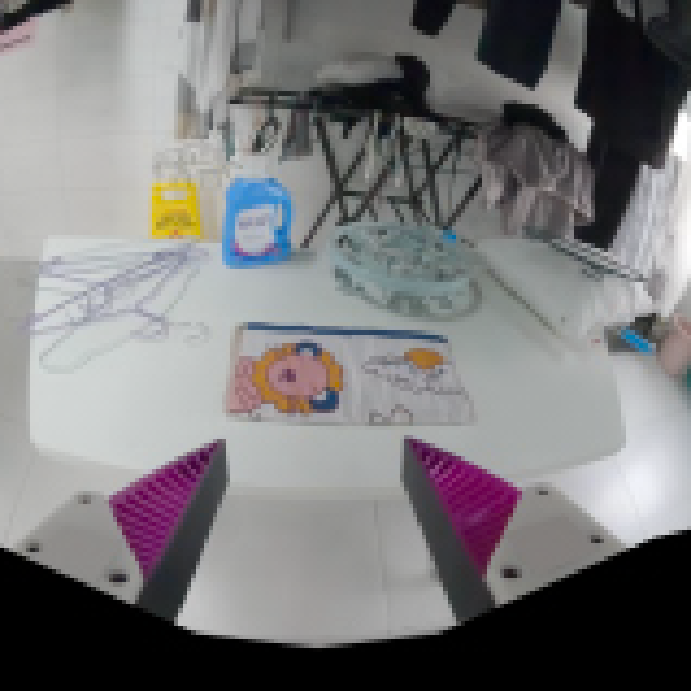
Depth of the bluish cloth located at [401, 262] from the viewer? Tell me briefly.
Depth: 800 millimeters.
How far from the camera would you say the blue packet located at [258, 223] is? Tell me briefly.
Somewhere near 719 millimeters.
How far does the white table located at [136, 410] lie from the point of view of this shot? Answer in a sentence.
Its depth is about 435 millimeters.
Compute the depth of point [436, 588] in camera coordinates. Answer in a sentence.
Its depth is about 976 millimeters.
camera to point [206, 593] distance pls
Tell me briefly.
857 millimeters, roughly.
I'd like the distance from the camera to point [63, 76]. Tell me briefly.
Roughly 1116 millimeters from the viewpoint.
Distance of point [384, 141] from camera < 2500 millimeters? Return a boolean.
True
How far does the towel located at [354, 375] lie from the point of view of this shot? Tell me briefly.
Around 554 millimeters.
